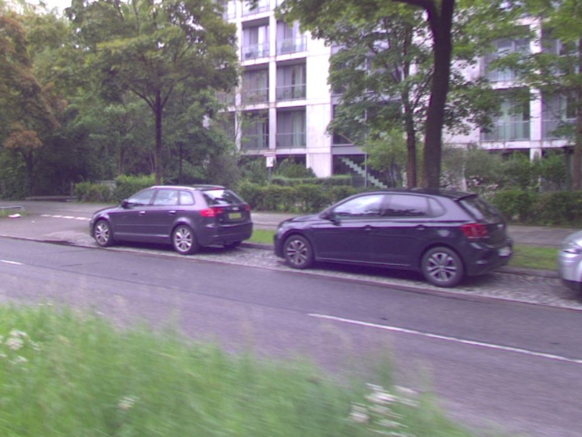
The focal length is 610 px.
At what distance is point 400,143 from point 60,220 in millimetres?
13662

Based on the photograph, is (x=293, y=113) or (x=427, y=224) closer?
(x=427, y=224)

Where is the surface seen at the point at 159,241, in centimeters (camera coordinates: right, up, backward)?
(-280, -49, -1295)

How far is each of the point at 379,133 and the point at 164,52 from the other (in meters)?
10.6

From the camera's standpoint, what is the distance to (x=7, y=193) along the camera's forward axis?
33.4m

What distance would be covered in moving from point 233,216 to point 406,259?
4.12 m

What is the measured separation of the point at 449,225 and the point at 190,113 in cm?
2412

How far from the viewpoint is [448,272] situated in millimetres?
9775

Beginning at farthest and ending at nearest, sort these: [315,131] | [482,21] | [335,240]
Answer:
1. [315,131]
2. [482,21]
3. [335,240]

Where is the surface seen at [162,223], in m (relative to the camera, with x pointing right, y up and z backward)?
(-2.72, -0.11, -12.79)

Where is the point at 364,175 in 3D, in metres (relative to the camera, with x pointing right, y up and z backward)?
(4.38, 2.57, -38.34)

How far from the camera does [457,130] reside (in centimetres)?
2358

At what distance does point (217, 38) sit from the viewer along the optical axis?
17.7 m

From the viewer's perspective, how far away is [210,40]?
16.6 meters

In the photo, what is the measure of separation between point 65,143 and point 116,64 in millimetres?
19141

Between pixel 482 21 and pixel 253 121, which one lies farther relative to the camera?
pixel 253 121

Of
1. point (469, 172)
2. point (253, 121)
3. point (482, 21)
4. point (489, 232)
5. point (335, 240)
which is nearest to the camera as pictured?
point (489, 232)

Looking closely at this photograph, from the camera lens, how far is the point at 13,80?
22.1 metres

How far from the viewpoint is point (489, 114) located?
22181mm

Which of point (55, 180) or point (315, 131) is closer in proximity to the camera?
point (55, 180)

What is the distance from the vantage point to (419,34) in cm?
2425

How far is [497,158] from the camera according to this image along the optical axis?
1131 inches

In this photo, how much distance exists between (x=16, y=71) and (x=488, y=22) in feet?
54.6
